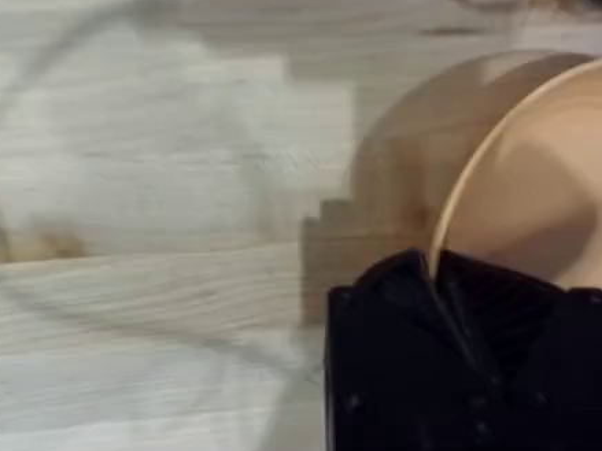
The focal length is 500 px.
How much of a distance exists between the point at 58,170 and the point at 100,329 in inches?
3.26

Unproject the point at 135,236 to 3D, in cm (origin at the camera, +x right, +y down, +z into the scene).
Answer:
(-8.3, 0.6, 25.2)

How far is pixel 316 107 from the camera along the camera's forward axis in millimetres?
245

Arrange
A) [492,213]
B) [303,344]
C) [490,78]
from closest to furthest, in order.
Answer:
[492,213]
[490,78]
[303,344]

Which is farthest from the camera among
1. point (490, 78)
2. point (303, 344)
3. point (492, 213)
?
point (303, 344)

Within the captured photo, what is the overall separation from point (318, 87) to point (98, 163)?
0.11 metres

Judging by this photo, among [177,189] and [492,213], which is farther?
[177,189]

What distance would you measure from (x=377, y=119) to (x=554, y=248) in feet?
0.35

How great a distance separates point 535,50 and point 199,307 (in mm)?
214

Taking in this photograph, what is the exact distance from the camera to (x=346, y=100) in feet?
0.81

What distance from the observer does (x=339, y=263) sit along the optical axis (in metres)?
0.26

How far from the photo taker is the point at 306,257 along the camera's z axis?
261 millimetres

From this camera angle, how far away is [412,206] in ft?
0.85

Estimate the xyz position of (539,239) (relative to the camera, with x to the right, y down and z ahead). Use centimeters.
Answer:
(11.4, 0.7, 23.5)

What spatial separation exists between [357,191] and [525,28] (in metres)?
0.11

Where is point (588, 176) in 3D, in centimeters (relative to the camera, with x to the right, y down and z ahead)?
(13.3, -2.3, 22.7)

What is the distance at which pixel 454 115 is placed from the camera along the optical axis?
0.25 meters

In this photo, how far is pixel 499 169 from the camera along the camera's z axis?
0.732 ft

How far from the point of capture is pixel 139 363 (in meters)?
0.27

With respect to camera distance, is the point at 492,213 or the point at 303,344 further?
the point at 303,344

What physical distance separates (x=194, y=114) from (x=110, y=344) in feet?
0.42

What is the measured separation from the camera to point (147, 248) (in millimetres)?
253
